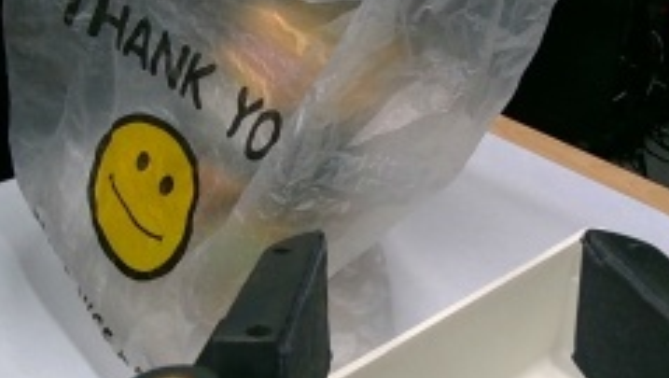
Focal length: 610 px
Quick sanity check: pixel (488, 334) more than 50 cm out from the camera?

No

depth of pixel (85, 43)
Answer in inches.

Roughly 15 in.

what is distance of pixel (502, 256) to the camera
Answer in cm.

I'd say 43 cm.

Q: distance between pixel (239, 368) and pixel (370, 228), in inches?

They're about 8 in apart.

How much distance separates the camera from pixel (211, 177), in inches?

Roughly 13 in.

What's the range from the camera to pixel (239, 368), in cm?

7 cm, roughly.

